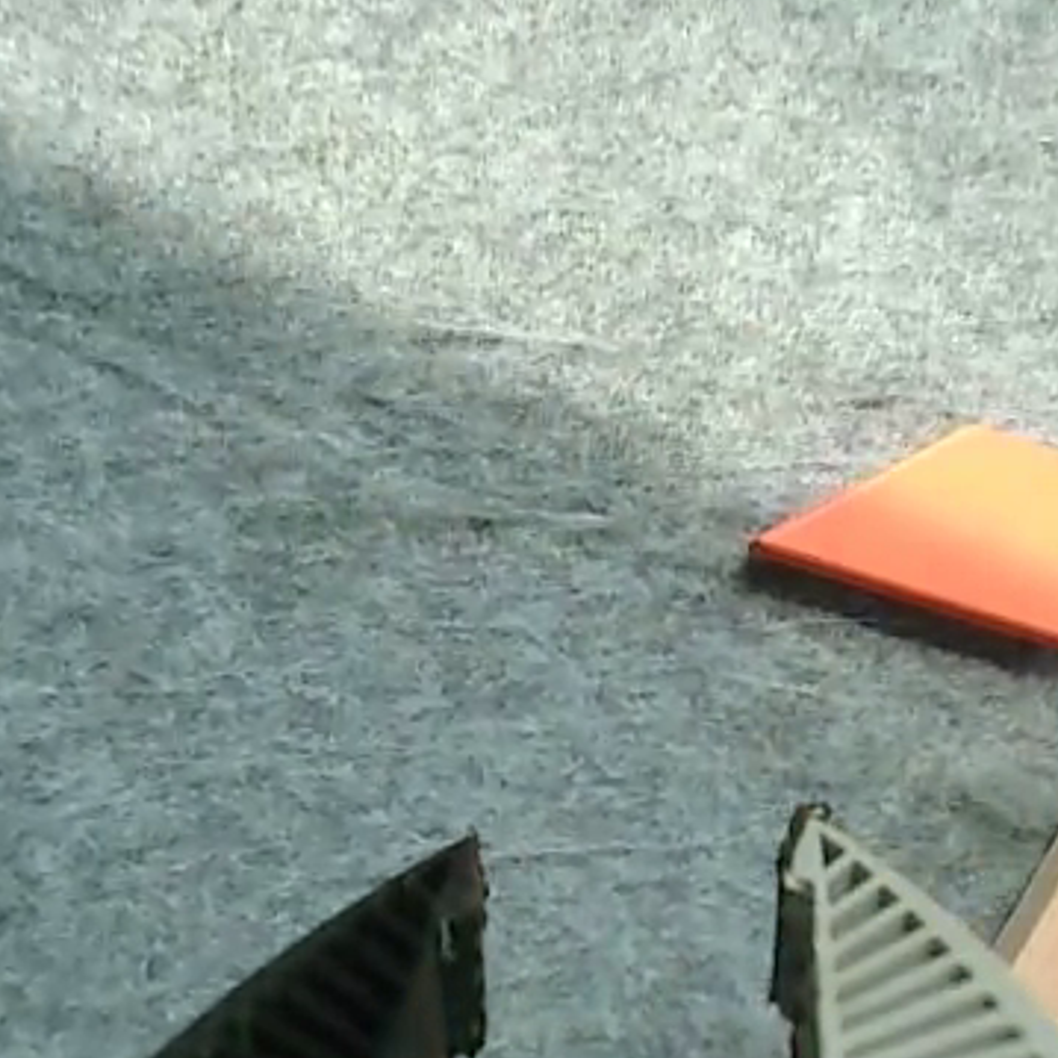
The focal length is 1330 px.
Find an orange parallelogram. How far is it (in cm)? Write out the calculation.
Location: (1018, 534)
Endpoints: (990, 628), (1047, 445)
Size in pixels = √((1047 - 990)² + (628 - 445)²) = 192 px
True size ≈ 2.6 cm
Distance = focal length · true size / size in pixels = 1330 · 2.6 / 192 = 18.0 cm
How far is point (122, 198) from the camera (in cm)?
18.4
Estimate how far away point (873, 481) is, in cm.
18.1
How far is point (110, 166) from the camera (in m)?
0.184
